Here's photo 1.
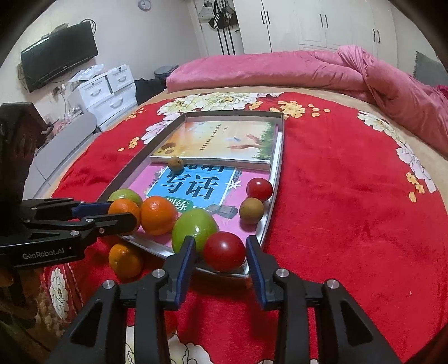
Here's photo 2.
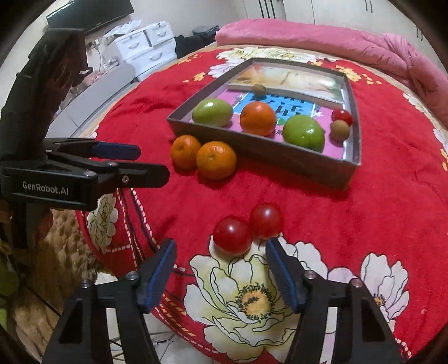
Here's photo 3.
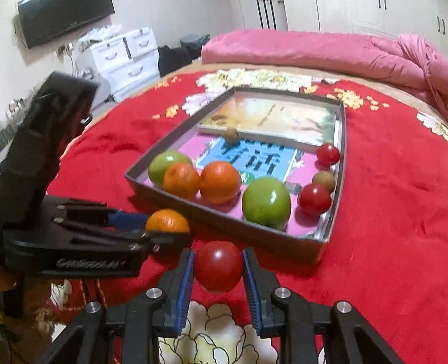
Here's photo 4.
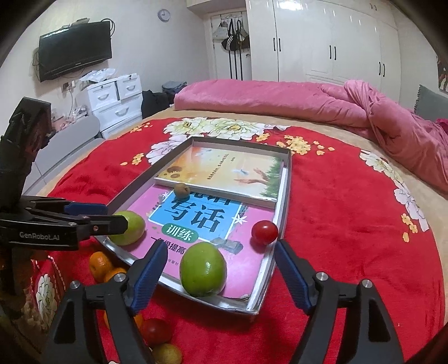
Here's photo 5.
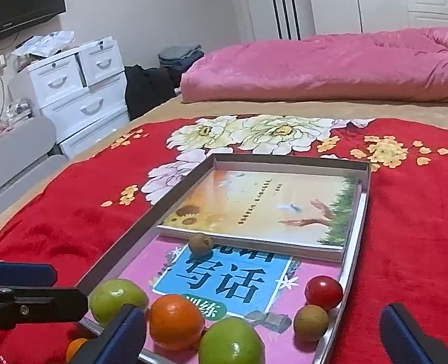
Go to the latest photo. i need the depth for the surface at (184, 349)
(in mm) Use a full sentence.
Seen from the camera, the surface at (184, 349) lies at a depth of 211 millimeters.
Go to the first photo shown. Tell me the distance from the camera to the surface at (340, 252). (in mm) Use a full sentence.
From the lens, the surface at (340, 252) is about 133 millimeters away.
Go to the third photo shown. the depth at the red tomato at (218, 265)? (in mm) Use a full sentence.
The red tomato at (218, 265) is at a depth of 102 millimeters.
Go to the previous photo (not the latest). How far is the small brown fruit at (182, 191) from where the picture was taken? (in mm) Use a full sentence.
The camera is separated from the small brown fruit at (182, 191) by 244 millimeters.
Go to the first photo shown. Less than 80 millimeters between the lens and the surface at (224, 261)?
No
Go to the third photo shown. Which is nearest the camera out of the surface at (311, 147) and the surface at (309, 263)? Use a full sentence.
Depth-wise, of the surface at (311, 147) and the surface at (309, 263), the nearer is the surface at (309, 263).
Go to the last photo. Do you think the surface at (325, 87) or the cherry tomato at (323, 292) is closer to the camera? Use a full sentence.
Of the surface at (325, 87) and the cherry tomato at (323, 292), the one in front from the camera's view is the cherry tomato at (323, 292).
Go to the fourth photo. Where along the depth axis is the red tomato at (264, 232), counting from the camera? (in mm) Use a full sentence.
The scene depth at the red tomato at (264, 232) is 177 millimeters.
